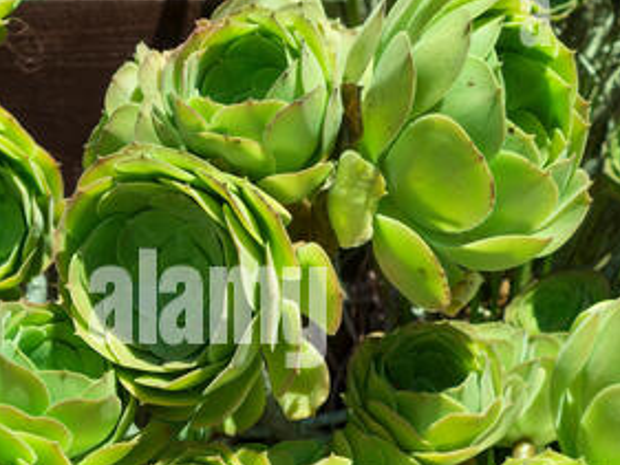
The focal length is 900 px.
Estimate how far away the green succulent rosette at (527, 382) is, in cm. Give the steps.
Endpoints: (507, 323), (507, 447)
Actual size ≈ 7.1 cm
Apparent size = 447 - 323 = 124 px
Depth = focal length · actual size / apparent size = 900 · 7.1 / 124 = 51.5 cm
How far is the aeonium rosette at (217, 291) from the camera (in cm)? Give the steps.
Endpoints: (198, 157), (198, 429)
Actual size ≈ 12.9 cm
Apparent size = 429 - 157 = 272 px
Depth = focal length · actual size / apparent size = 900 · 12.9 / 272 = 42.7 cm
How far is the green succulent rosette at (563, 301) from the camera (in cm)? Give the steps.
Endpoints: (523, 328), (594, 271)
Actual size ≈ 7.2 cm
Apparent size = √((594 - 523)² + (328 - 271)²) = 91 px
Depth = focal length · actual size / apparent size = 900 · 7.2 / 91 = 71.2 cm
